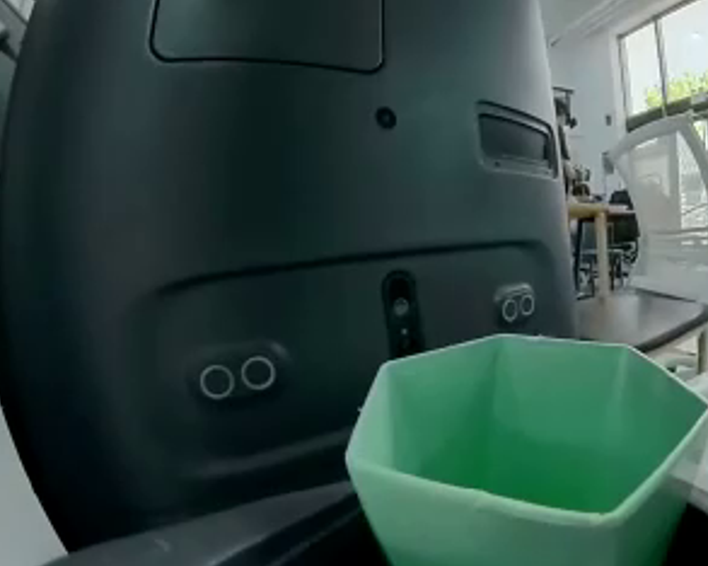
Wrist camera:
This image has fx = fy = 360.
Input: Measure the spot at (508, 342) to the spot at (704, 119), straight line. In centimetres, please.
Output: Around 635.0 centimetres.
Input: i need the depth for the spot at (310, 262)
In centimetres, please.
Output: Around 24.6 centimetres.
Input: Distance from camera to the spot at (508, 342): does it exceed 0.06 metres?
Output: Yes.
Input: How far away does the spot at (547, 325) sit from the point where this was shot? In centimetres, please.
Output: Around 32.3 centimetres.
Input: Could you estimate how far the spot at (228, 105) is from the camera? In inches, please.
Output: Around 9.0 inches.
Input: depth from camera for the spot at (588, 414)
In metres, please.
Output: Around 0.087 metres.
